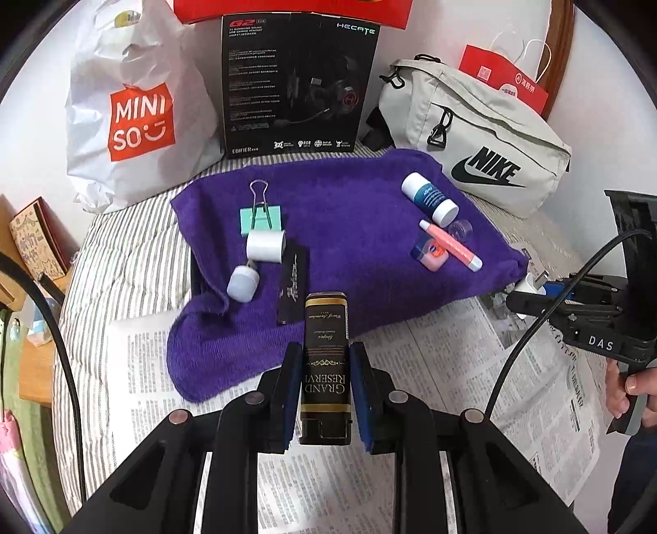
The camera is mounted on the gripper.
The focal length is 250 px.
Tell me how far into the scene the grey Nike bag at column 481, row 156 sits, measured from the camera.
0.298 meters
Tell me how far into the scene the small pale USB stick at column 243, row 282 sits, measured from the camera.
0.192 meters
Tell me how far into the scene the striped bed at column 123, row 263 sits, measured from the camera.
0.218 meters
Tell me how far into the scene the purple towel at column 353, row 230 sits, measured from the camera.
0.265 meters
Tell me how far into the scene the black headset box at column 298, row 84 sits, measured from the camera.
0.264 meters
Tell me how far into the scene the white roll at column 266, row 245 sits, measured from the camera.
0.210 meters
